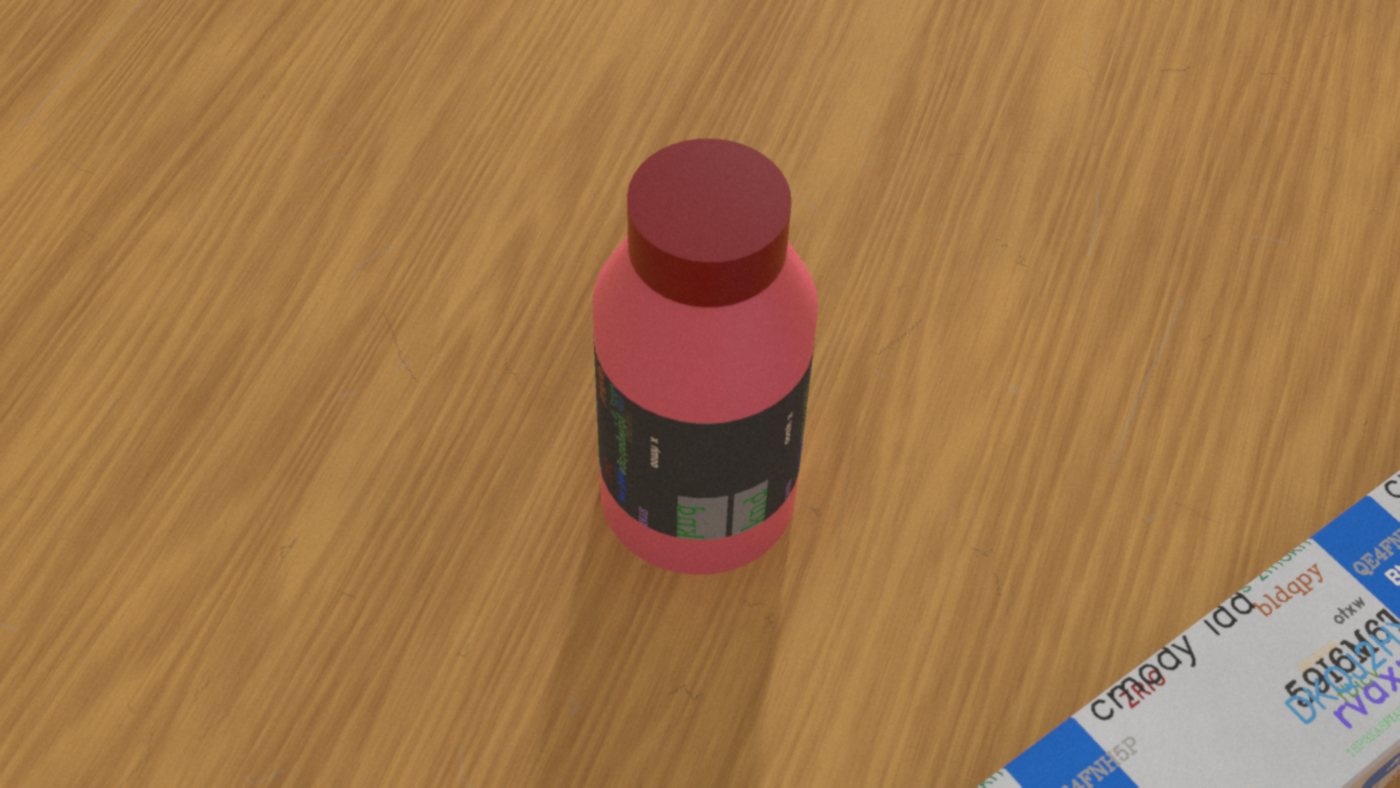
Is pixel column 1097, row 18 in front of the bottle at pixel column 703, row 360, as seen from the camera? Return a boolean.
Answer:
False
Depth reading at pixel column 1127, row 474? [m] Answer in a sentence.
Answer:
Pixel column 1127, row 474 lies at roughly 0.415 m from the camera.
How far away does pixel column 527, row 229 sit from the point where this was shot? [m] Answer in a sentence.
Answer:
From the look of it, pixel column 527, row 229 is 0.453 m from the camera.
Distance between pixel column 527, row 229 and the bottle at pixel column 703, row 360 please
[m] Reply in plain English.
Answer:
Straight-line distance, pixel column 527, row 229 to the bottle at pixel column 703, row 360: 0.128 m.
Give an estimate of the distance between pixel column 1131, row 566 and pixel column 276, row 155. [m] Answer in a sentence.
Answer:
Measured point to point, pixel column 1131, row 566 and pixel column 276, row 155 are 0.236 m apart.
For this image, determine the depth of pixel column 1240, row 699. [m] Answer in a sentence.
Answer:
In camera coordinates, pixel column 1240, row 699 has a depth of 0.335 m.
